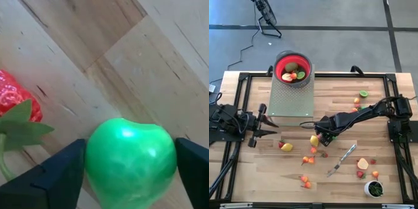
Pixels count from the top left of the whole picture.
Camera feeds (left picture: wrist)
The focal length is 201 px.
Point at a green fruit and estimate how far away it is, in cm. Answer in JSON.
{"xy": [128, 164], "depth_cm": 8.7}
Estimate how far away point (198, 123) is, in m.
0.103
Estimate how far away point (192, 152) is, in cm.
8.6
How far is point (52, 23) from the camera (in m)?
0.092
